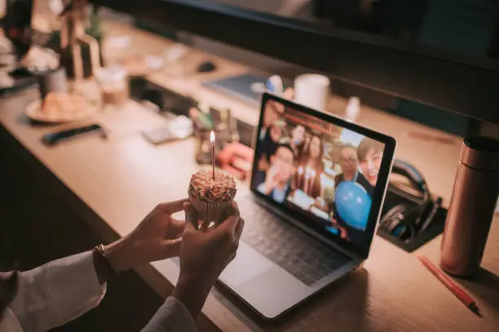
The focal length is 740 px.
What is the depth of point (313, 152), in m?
1.237
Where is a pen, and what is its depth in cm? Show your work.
Pixel: (450, 285)
Opposite edges: (418, 255), (481, 315)
Size in pixels = √((481 − 418)² + (315 − 255)²) = 87 px
Real size ≈ 13.3 cm
Depth = focal length × real size ÷ size in pixels = 740 × 13.3 ÷ 87 = 113.1 cm
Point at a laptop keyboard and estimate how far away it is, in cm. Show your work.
Pixel: (289, 246)
Opposite edges: (243, 214), (332, 271)
Size in pixels = √((332 − 243)² + (271 − 214)²) = 106 px
Real size ≈ 17.4 cm
Depth = focal length × real size ÷ size in pixels = 740 × 17.4 ÷ 106 = 121.5 cm
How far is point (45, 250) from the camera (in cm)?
184.4
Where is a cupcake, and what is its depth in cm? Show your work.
Pixel: (211, 194)
Opposite edges: (210, 170), (212, 221)
Size in pixels = √((212 − 210)² + (221 − 170)²) = 51 px
Real size ≈ 7.4 cm
Depth = focal length × real size ÷ size in pixels = 740 × 7.4 ÷ 51 = 107.4 cm
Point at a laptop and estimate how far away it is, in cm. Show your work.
Pixel: (306, 205)
Opposite edges: (265, 317), (338, 118)
Size in pixels = √((338 − 265)² + (317 − 118)²) = 212 px
Real size ≈ 34.6 cm
Depth = focal length × real size ÷ size in pixels = 740 × 34.6 ÷ 212 = 120.8 cm
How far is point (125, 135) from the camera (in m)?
1.631
